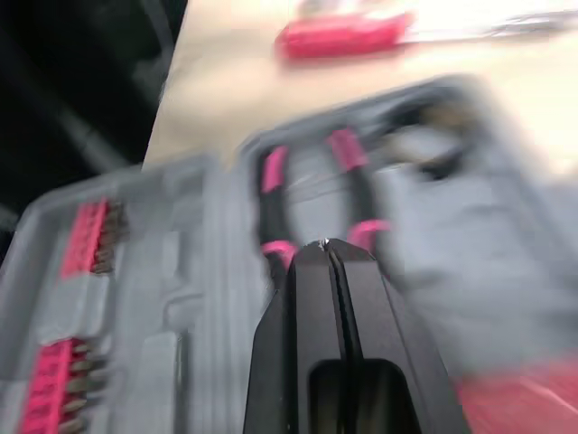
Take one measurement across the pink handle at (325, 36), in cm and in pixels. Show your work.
Real size ≈ 8.7 cm
Opposite edges: (276, 40), (406, 31)
Apparent size = √((406 - 276)² + (40 - 31)²) = 130 px
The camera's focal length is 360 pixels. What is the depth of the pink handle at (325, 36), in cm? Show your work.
Depth = focal length × real size / apparent size = 360 × 8.7 / 130 = 24.1 cm
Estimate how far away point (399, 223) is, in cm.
15.3
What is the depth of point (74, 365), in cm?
14.6
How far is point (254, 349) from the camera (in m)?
0.064
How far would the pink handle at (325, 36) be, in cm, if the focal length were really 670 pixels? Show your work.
Depth = focal length × real size / apparent size = 670 × 8.7 / 130 = 44.8 cm
